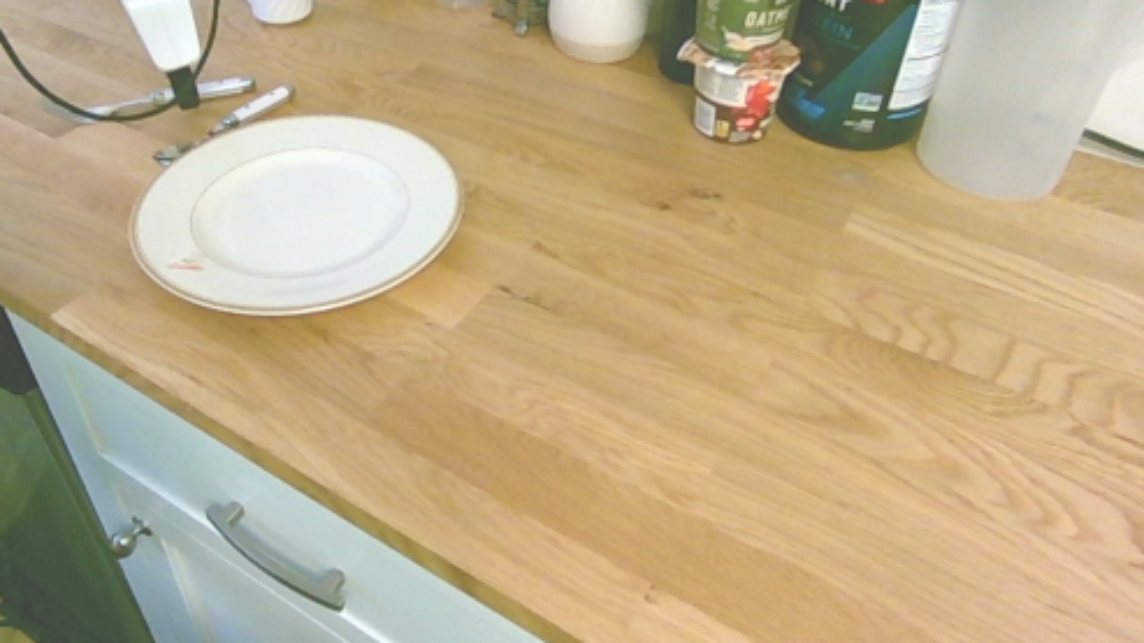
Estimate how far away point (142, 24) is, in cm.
70.2
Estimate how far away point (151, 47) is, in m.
0.716
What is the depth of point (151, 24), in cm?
70.5
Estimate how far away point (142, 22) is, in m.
0.701
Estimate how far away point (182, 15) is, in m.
0.711
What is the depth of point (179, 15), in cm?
71.0
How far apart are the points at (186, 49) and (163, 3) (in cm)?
4.2
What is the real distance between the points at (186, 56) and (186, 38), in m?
0.016
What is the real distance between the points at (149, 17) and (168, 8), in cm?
1.6
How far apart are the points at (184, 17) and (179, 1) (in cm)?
1.3
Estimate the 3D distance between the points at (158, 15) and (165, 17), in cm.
0.5
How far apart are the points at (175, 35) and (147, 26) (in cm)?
2.2
